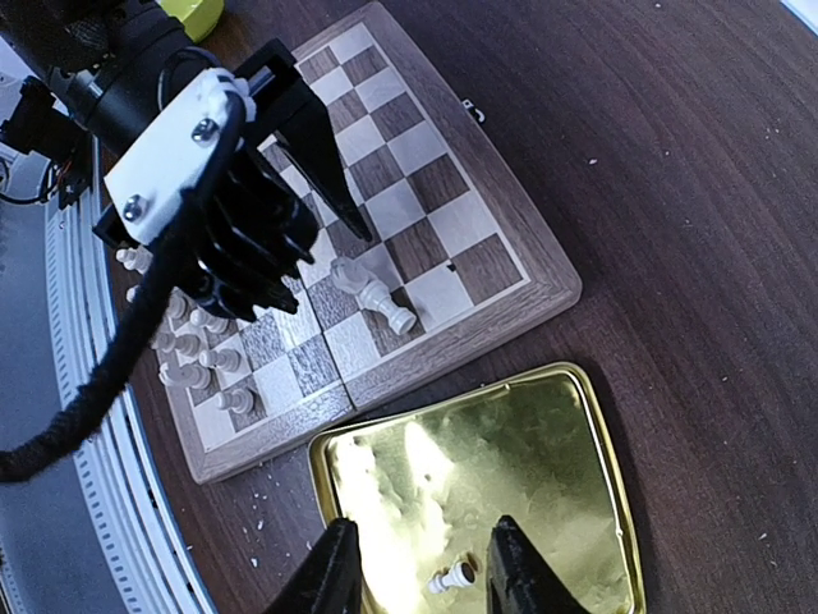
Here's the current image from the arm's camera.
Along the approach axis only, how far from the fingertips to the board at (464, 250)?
16.8 cm
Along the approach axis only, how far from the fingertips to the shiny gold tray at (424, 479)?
12.1 cm
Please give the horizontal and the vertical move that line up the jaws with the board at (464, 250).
2.5 cm right / 1.8 cm up
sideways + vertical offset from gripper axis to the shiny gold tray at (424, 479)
0.4 cm right / 10.8 cm down
